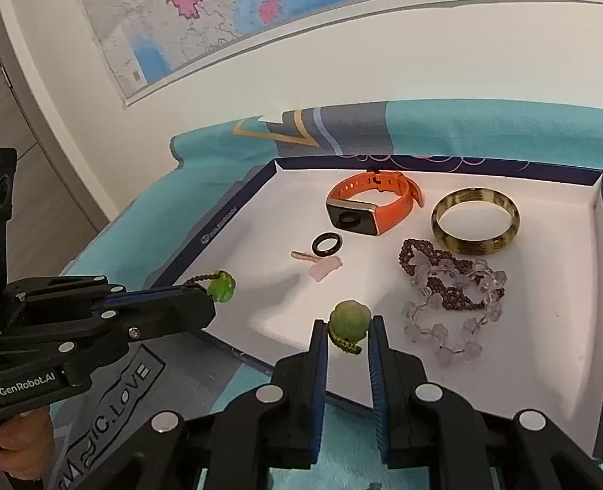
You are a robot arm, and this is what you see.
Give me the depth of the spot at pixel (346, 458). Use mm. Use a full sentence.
Measured from the camera, the spot at pixel (346, 458) is 138 mm away.
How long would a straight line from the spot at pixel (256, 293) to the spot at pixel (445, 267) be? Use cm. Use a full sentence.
A string stretched from the spot at pixel (256, 293) to the spot at pixel (445, 267) would measure 13.3 cm.
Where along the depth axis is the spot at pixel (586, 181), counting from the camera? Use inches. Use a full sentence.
The spot at pixel (586, 181) has a depth from the camera of 6.5 in.
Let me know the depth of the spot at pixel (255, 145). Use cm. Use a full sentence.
The spot at pixel (255, 145) appears at a camera distance of 45.6 cm.
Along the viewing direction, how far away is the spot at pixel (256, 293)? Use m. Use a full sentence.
The spot at pixel (256, 293) lies at roughly 0.245 m from the camera.
